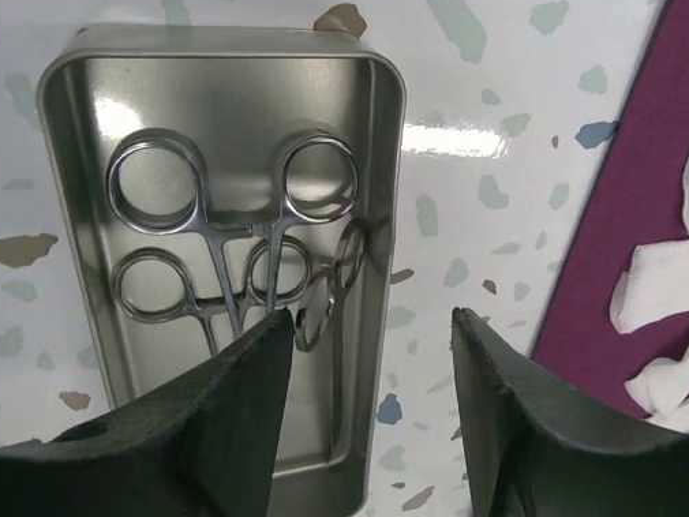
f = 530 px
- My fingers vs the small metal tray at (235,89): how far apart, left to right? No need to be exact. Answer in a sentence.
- The lateral offset of the small metal tray at (235,89) from the gripper fingertips is 4 cm to the left.
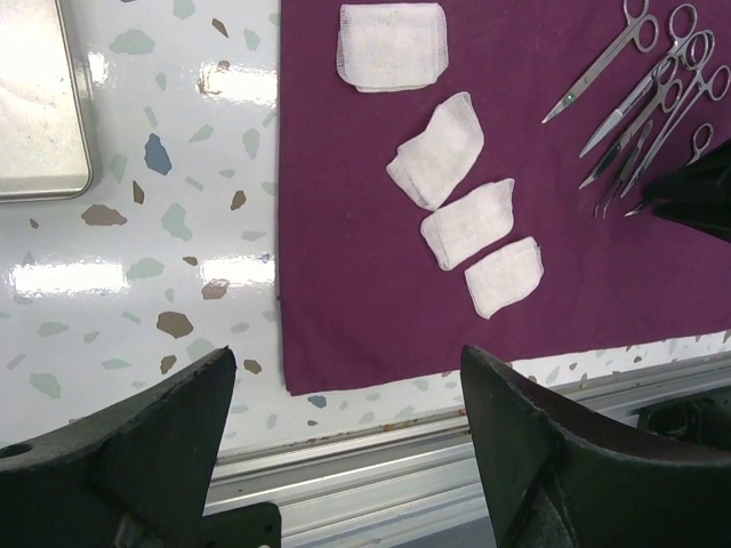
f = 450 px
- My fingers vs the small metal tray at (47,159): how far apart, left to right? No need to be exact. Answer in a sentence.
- The lateral offset of the small metal tray at (47,159) from the gripper fingertips is 16 cm to the left.
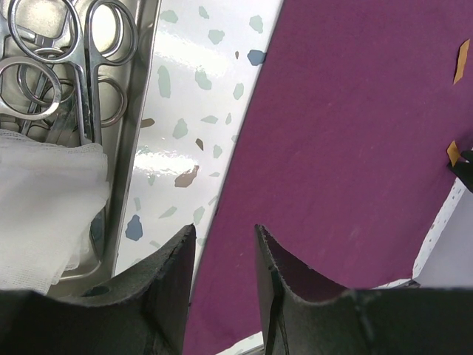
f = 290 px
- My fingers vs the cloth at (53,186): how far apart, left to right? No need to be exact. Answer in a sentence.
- The lateral offset of the cloth at (53,186) from the gripper fingertips is 8 cm to the left.
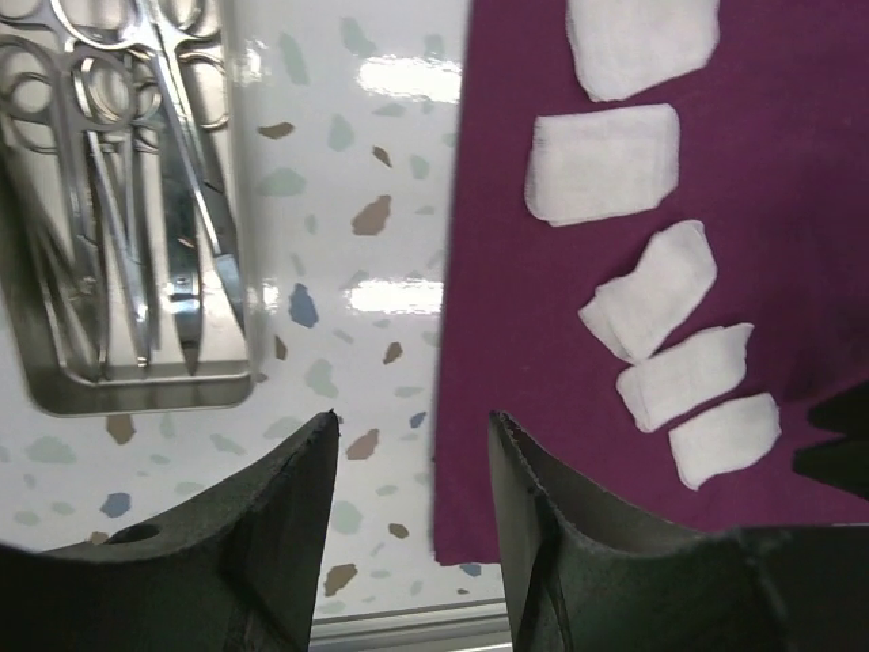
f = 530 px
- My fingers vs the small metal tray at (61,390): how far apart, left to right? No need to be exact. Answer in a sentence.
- The lateral offset of the small metal tray at (61,390) from the gripper fingertips is 15 cm to the left.
